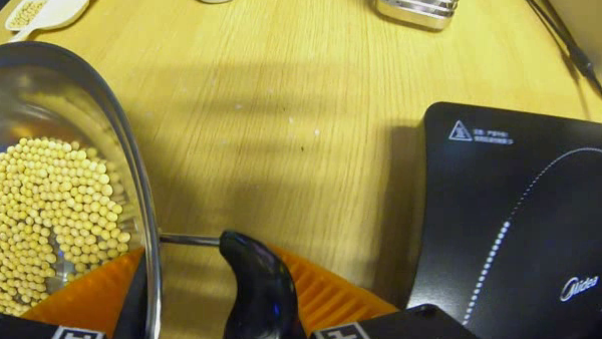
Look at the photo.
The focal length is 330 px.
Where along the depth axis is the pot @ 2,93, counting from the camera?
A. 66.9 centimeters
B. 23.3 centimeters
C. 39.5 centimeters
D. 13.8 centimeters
D. 13.8 centimeters

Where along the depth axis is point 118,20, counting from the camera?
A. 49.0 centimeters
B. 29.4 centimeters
B. 29.4 centimeters

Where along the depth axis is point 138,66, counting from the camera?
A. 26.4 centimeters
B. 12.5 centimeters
A. 26.4 centimeters

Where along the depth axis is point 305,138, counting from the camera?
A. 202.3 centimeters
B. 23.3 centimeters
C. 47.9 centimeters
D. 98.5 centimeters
B. 23.3 centimeters

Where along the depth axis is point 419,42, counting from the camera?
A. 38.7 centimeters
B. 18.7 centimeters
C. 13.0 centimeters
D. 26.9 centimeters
D. 26.9 centimeters

